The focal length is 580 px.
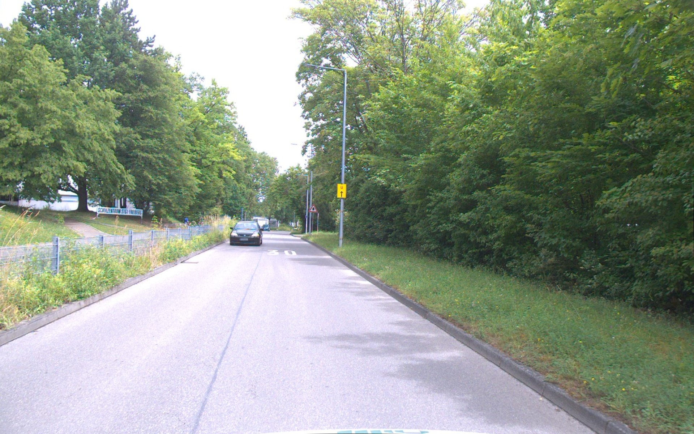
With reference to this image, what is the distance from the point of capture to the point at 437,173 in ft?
58.9

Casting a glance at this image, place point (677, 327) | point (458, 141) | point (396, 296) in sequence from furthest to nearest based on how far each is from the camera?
point (458, 141), point (396, 296), point (677, 327)

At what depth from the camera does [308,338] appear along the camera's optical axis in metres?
7.42

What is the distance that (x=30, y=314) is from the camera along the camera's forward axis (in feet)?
25.6

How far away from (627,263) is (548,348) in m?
3.16

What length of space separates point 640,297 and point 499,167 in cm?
755

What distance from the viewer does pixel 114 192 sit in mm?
42865

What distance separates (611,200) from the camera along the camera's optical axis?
8.13 metres

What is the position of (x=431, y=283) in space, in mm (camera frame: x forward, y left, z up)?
(11112, -1500, -1273)

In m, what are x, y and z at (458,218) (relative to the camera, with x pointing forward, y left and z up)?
(14.72, -2.66, -0.12)

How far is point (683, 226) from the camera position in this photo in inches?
302

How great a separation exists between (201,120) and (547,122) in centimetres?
5791

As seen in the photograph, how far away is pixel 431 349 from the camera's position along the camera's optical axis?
22.6ft

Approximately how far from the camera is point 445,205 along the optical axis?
16614mm

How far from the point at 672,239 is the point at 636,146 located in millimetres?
1348

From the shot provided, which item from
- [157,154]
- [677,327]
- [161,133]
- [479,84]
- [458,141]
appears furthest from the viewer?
[157,154]

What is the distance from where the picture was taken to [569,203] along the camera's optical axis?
1307cm

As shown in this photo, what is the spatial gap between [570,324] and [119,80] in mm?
49497

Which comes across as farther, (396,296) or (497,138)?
(497,138)

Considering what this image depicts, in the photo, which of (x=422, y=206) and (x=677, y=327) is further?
(x=422, y=206)

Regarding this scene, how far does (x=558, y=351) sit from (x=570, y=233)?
5353mm

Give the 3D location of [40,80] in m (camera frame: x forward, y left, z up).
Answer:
(34.11, 18.24, 7.40)

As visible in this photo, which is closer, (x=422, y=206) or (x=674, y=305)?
(x=674, y=305)
